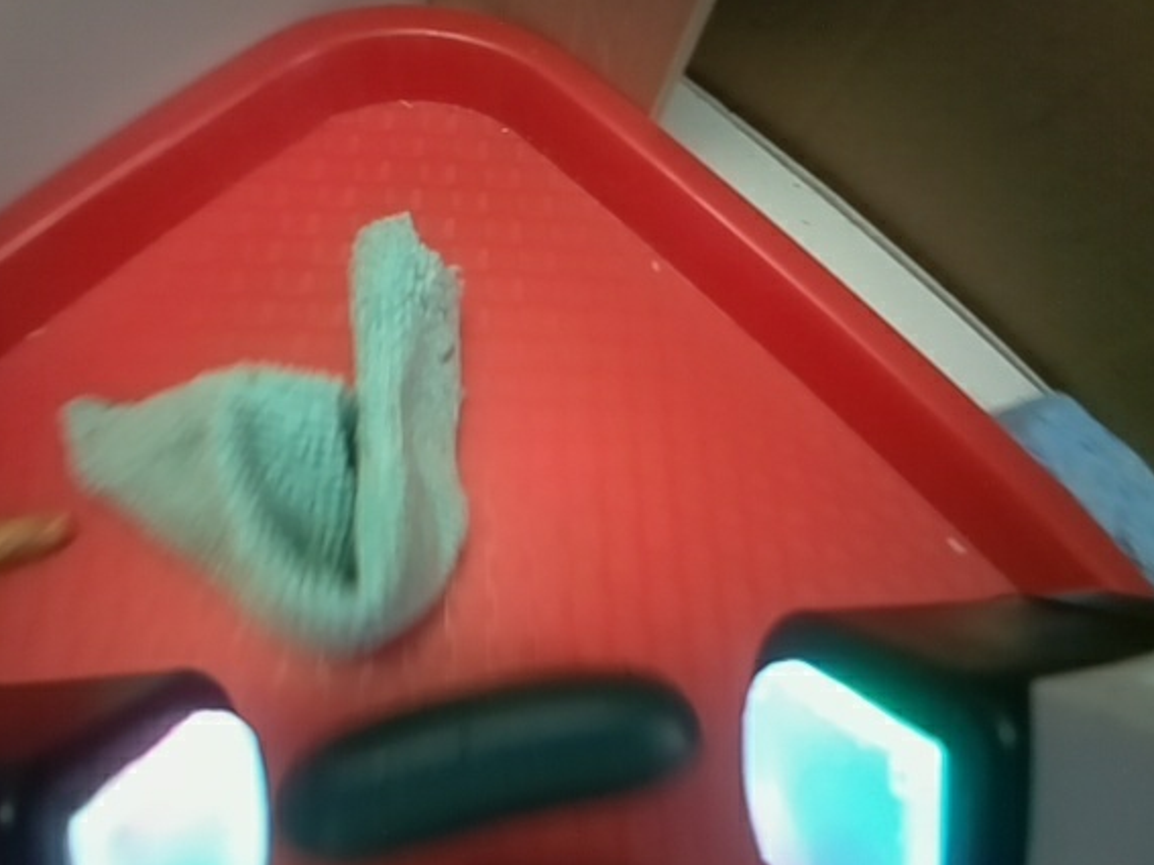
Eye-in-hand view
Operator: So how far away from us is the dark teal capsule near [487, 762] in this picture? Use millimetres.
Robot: 109mm or so.
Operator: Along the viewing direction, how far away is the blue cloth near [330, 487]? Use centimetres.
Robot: About 10.2cm from the camera.
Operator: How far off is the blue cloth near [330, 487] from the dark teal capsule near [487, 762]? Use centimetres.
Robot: approx 5.2cm
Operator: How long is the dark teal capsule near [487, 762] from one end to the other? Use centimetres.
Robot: close to 7.1cm
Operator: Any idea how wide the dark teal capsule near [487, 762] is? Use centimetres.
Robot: Best guess: 2.1cm.
